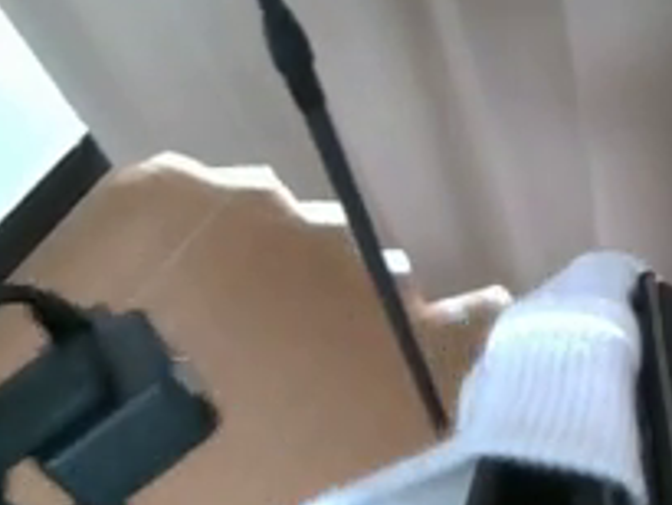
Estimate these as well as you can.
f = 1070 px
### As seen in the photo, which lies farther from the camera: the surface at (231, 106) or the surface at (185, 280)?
The surface at (185, 280) sits farther back.

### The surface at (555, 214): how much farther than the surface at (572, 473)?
That's about 1.18 m.

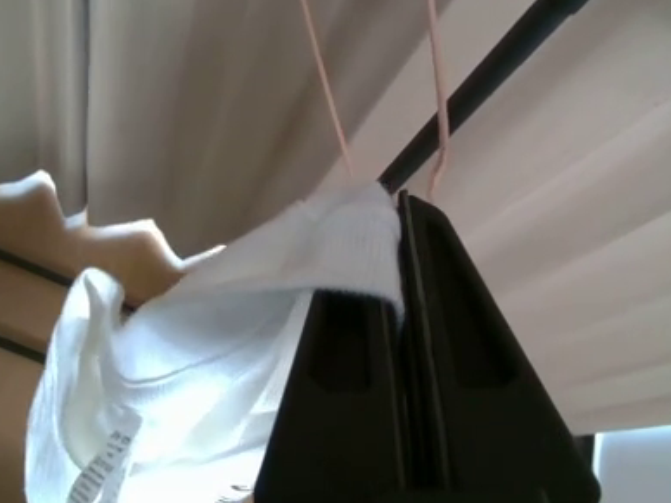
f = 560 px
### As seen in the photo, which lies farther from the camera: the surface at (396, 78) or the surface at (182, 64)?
The surface at (182, 64) sits farther back.

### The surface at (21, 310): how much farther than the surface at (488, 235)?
That's about 0.27 m.

